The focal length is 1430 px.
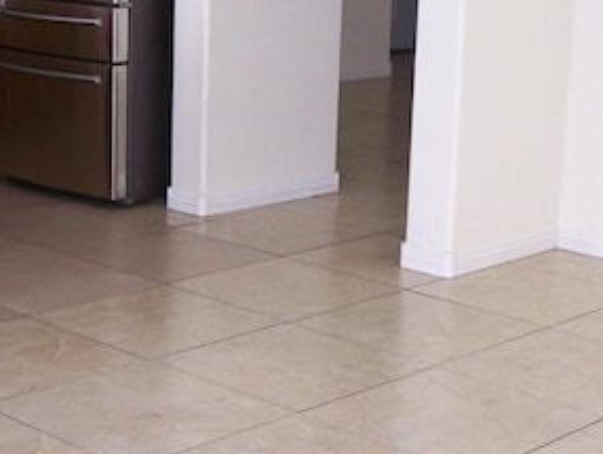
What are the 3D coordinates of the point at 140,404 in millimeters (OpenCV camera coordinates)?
(-412, 453, 3680)

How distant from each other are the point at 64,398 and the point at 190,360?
0.45 metres

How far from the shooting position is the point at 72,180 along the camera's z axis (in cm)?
591

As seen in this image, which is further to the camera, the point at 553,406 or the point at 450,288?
the point at 450,288

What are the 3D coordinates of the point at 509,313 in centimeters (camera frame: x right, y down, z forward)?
(67, 28, 458)

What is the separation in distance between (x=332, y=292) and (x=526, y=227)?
0.92 metres

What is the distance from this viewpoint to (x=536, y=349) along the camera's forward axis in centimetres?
423

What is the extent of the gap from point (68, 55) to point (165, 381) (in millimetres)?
2304

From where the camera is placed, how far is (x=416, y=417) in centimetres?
366

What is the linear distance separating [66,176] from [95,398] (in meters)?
2.34

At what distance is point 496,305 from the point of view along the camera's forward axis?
15.3 feet

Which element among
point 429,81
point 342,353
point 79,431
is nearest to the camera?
point 79,431

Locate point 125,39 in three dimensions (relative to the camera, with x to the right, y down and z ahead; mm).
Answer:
(-698, -745, 5686)

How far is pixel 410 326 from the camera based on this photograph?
442 centimetres

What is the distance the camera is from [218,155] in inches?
225

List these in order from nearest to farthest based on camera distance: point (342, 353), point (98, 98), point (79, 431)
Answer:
1. point (79, 431)
2. point (342, 353)
3. point (98, 98)

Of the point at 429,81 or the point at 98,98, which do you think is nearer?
the point at 429,81

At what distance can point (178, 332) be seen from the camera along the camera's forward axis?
14.0 ft

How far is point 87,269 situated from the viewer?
16.2 feet

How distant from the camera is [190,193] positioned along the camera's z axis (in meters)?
5.75

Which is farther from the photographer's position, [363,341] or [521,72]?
[521,72]

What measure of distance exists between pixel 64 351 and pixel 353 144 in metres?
3.61

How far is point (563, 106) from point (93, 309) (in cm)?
194
